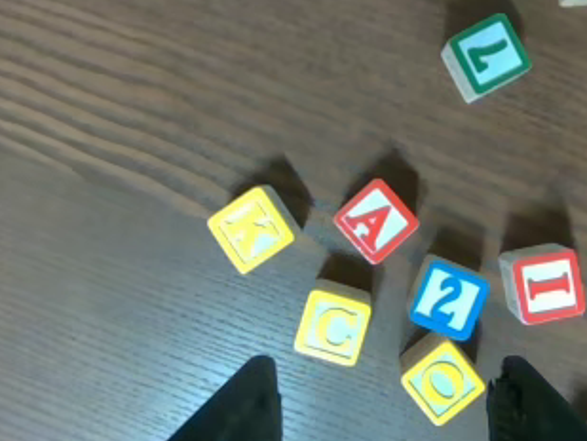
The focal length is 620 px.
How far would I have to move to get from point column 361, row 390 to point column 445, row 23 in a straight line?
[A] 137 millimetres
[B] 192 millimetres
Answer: [B] 192 millimetres
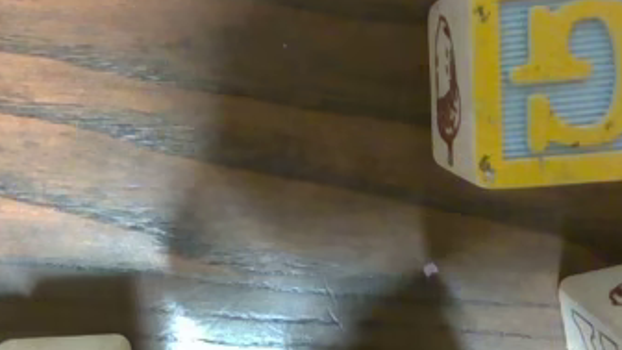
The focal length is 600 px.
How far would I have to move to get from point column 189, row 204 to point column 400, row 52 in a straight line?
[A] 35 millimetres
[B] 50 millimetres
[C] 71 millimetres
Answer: [B] 50 millimetres
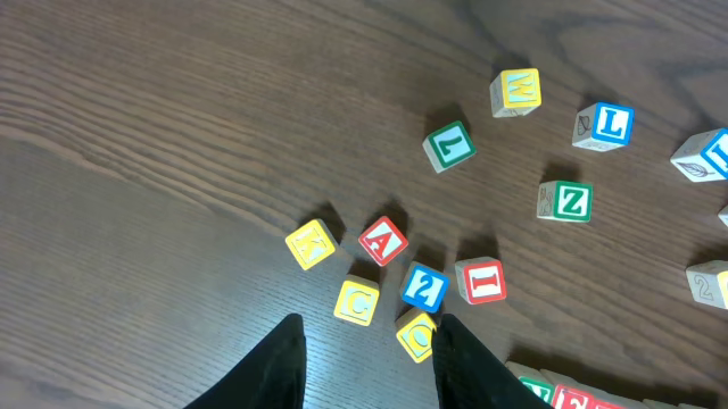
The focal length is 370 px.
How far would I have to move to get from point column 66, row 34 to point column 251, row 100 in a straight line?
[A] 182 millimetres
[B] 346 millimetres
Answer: [A] 182 millimetres
